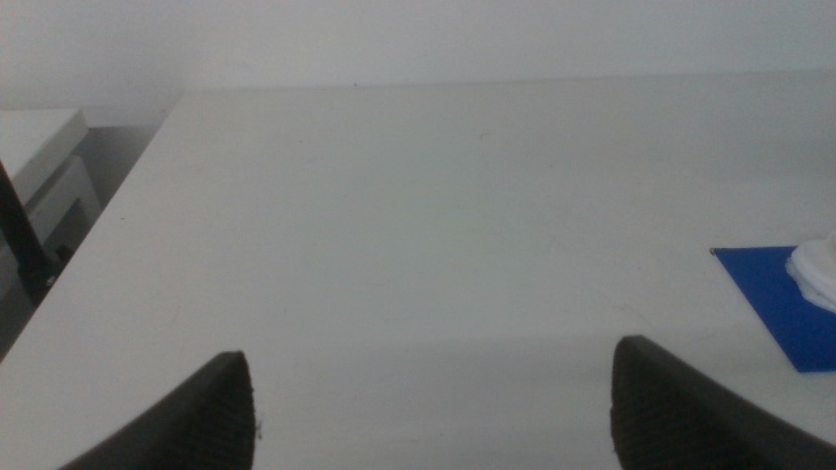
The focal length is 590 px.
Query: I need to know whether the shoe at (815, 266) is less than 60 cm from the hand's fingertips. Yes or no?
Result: Yes
